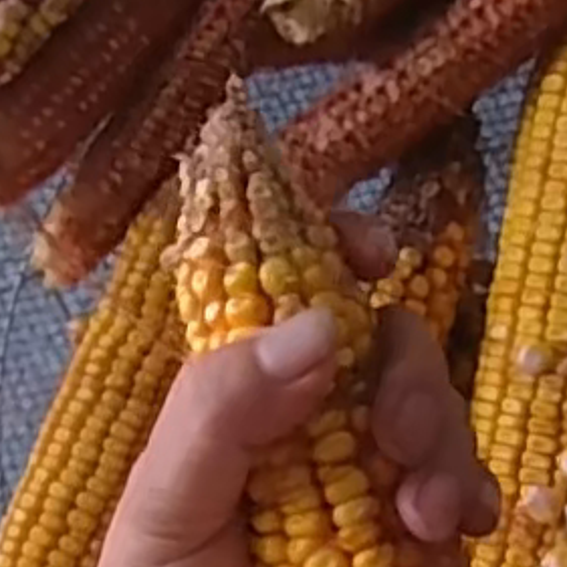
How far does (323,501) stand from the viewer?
23.3cm

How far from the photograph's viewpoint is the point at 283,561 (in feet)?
0.778

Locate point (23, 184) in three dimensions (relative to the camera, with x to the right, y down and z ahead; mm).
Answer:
(-87, -33, 394)

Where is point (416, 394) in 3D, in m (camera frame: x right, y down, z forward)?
(0.027, 0.023, 0.237)

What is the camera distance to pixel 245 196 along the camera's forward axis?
0.246m

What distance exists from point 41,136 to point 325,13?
0.337 ft

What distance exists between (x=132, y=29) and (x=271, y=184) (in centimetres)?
15.5

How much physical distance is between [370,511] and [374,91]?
177 millimetres

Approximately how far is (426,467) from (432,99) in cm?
16.5

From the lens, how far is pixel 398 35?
379 mm

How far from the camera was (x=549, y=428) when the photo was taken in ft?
1.117

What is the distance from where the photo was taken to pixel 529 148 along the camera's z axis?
14.37 inches

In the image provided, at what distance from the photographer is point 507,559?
1.111 feet

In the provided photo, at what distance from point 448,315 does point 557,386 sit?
1.85 inches

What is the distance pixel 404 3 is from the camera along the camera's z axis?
1.230 feet

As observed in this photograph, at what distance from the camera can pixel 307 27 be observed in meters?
0.363

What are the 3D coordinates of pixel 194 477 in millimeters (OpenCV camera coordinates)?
(-17, 38, 228)
